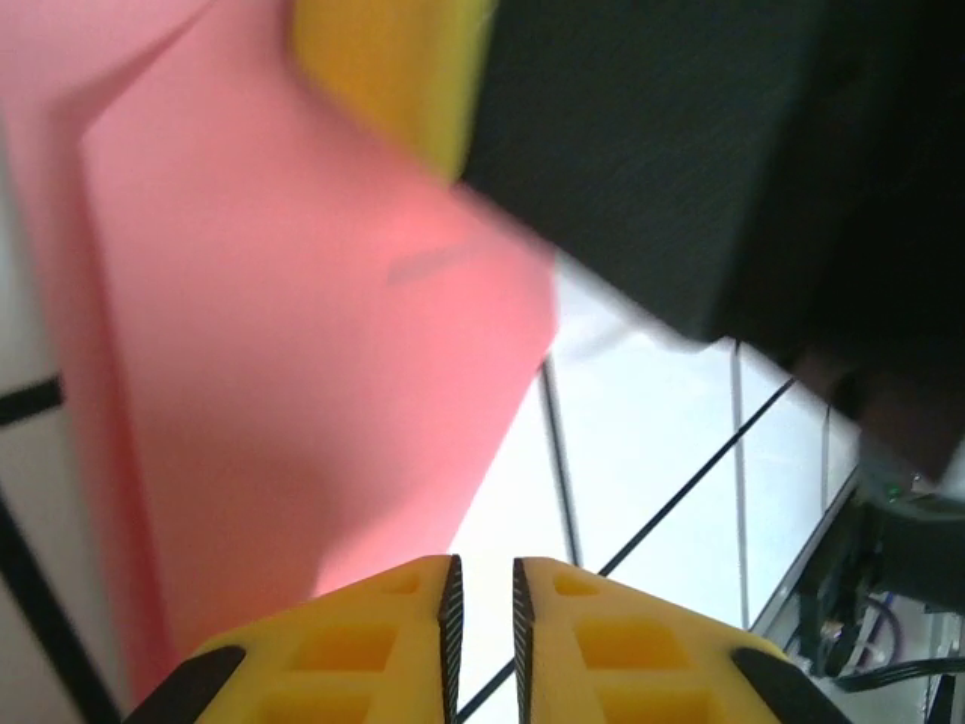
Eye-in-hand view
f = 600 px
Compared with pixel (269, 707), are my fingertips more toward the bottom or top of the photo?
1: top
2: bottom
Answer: 1
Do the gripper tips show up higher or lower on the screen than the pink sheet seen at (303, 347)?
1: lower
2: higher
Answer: 1
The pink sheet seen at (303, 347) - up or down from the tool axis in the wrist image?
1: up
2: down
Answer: 1
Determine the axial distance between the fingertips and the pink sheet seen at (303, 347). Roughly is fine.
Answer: 19 millimeters
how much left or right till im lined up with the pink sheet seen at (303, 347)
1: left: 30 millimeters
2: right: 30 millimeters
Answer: 1
